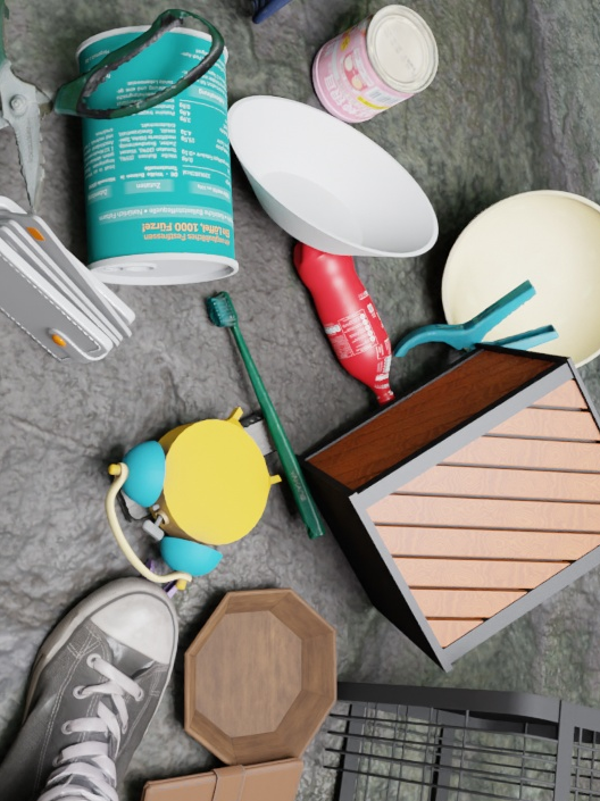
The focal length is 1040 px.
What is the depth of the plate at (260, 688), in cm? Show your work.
Edges: (260, 589), (260, 763)
Actual size across the line of sight ≈ 12.4 cm
Size in the image = 763 − 589 = 174 px
Distance = focal length × actual size / size in the image = 1040 × 12.4 / 174 = 74.1 cm
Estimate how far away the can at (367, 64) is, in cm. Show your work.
Edges: (317, 97), (432, 31)
Actual size across the line of sight ≈ 10.1 cm
Size in the image = √((432 − 317)² + (97 − 31)²) = 133 px
Distance = focal length × actual size / size in the image = 1040 × 10.1 / 133 = 79.0 cm
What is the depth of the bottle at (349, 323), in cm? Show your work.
Edges: (307, 245), (382, 405)
Actual size across the line of sight ≈ 13.4 cm
Size in the image = √((382 − 307)² + (405 − 245)²) = 177 px
Distance = focal length × actual size / size in the image = 1040 × 13.4 / 177 = 78.7 cm
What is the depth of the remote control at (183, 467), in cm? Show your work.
Edges: (113, 478), (280, 478)
Actual size across the line of sight ≈ 11.8 cm
Size in the image = 280 − 113 = 167 px
Distance = focal length × actual size / size in the image = 1040 × 11.8 / 167 = 73.5 cm
